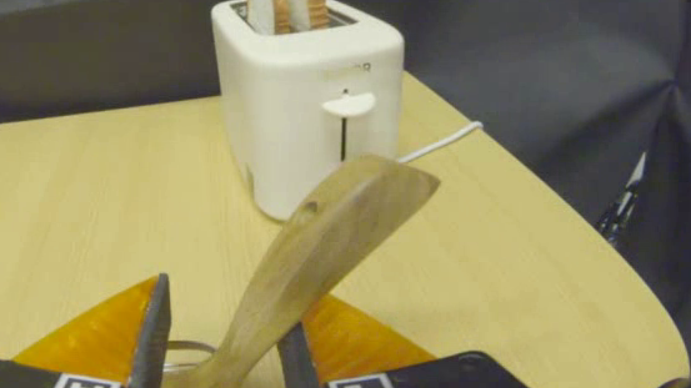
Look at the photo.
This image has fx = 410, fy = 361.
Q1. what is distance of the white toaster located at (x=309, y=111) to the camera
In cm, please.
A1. About 26.8 centimetres.

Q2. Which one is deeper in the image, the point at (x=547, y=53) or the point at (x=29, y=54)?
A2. The point at (x=547, y=53).

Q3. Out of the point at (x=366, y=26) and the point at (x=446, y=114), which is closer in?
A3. The point at (x=366, y=26).

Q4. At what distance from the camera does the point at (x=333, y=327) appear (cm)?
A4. About 12.0 centimetres.

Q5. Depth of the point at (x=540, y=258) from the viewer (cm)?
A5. About 29.8 centimetres.

